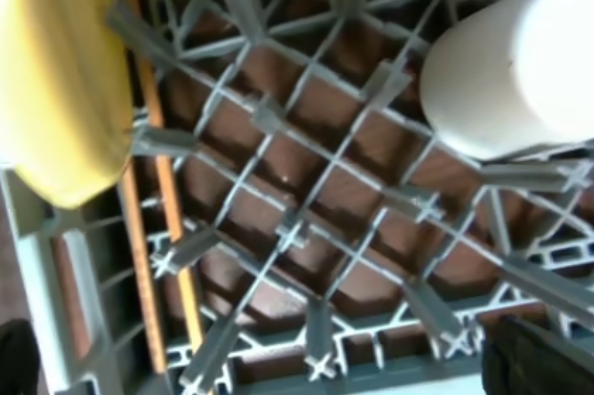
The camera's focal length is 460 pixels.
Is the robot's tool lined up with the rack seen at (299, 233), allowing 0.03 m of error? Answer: no
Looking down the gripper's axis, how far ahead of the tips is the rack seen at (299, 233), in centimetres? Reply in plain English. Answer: Looking down the gripper's axis, the fingertips are behind the rack seen at (299, 233) by 15.8 cm.
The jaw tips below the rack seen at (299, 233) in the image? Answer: Yes.
